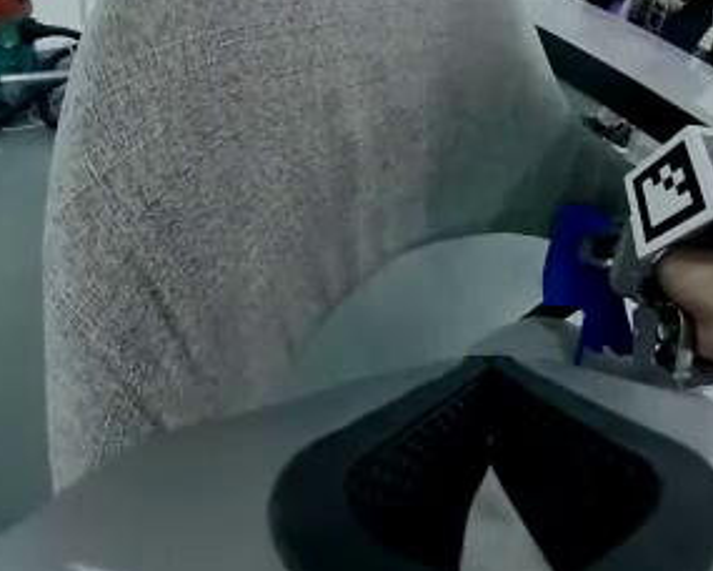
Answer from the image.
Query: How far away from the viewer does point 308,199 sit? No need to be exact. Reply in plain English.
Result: Measured from the camera, point 308,199 is 213 mm away.
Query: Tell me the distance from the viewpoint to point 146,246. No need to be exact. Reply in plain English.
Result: The range from the camera to point 146,246 is 134 mm.
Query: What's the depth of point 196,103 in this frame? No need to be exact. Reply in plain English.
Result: The distance from the camera to point 196,103 is 136 mm.
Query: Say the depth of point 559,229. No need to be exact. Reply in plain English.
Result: Point 559,229 appears at a camera distance of 334 mm.
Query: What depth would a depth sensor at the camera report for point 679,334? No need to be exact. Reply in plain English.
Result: The estimated depth of point 679,334 from the camera is 181 mm.
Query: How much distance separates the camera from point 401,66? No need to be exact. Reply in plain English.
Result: In camera coordinates, point 401,66 has a depth of 204 mm.
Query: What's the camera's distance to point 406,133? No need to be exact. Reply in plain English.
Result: Point 406,133 lies at roughly 239 mm from the camera.
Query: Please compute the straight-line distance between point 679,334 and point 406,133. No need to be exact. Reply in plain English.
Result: The distance of point 679,334 from point 406,133 is about 224 mm.
